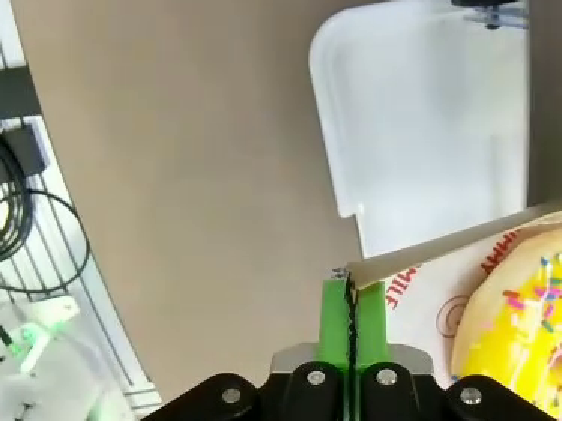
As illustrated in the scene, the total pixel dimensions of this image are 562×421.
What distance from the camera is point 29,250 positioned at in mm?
667

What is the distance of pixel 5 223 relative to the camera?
640 millimetres

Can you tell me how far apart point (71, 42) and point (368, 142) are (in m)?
0.278

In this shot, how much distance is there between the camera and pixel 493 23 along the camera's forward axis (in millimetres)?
398

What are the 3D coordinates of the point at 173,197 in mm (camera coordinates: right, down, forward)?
(-99, -11, 497)

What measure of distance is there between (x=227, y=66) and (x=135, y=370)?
0.494m

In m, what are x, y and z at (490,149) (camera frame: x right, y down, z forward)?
(0.198, -0.056, 0.488)

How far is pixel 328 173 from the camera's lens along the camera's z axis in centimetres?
49.5

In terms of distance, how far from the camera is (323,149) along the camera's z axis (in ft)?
1.595

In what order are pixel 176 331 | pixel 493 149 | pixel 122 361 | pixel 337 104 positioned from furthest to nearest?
pixel 122 361, pixel 176 331, pixel 493 149, pixel 337 104

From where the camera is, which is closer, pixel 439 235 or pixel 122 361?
pixel 439 235

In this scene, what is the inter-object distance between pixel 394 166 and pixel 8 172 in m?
0.447

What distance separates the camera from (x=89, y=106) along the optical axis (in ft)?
1.501

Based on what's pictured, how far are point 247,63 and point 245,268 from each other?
0.647 ft

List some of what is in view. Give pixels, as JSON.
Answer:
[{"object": "shallow cardboard tray", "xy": [445, 287]}]

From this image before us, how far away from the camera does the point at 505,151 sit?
489 mm

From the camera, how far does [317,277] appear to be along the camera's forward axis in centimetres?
54.0

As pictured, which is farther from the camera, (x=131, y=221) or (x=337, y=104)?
(x=131, y=221)
